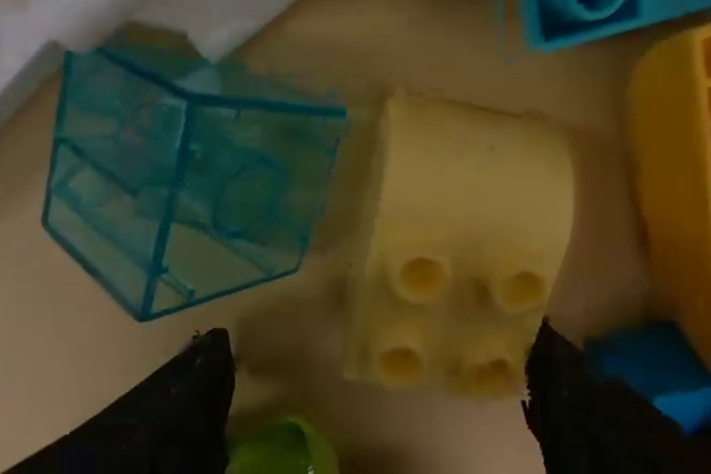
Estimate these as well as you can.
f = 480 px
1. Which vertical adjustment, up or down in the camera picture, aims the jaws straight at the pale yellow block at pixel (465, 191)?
Up.
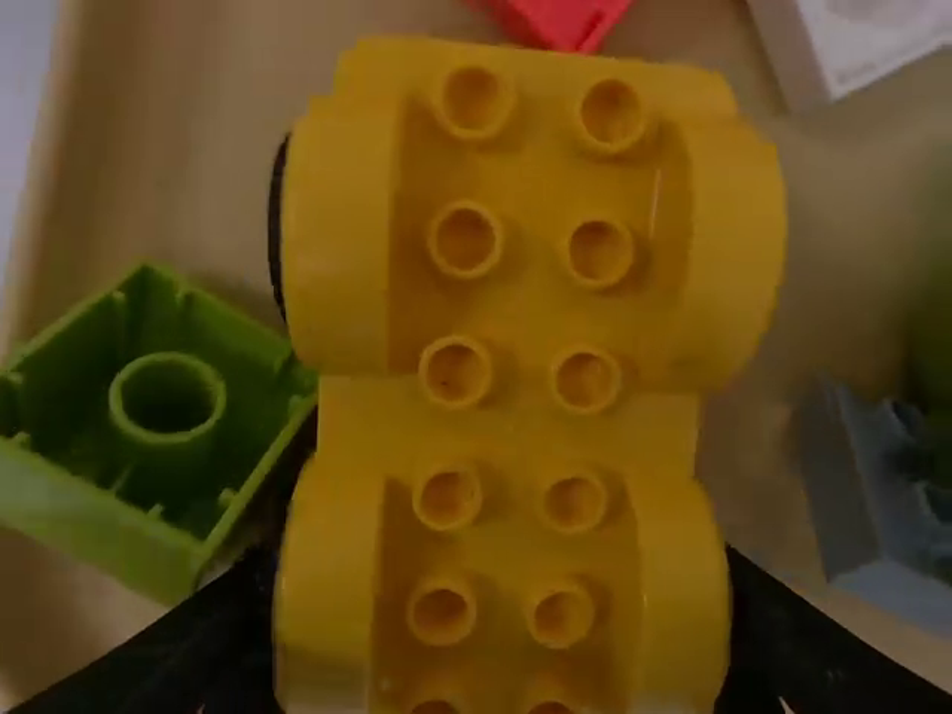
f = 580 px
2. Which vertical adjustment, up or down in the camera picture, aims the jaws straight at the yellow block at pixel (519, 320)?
Up.
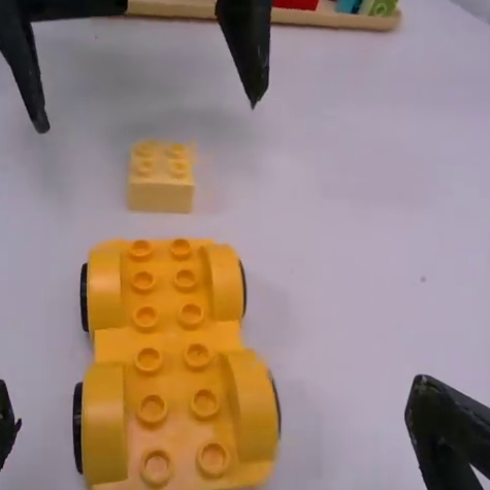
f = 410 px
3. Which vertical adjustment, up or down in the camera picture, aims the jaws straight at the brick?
Up.
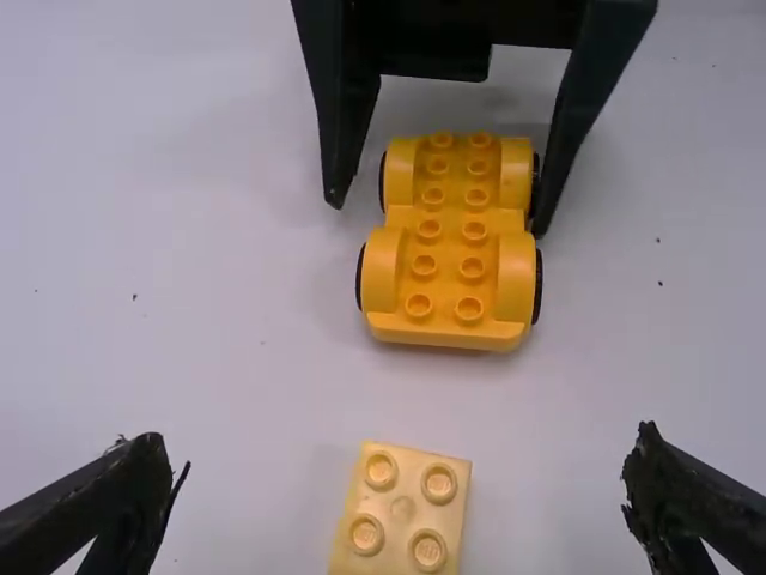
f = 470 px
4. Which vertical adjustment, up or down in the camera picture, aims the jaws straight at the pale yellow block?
Down.
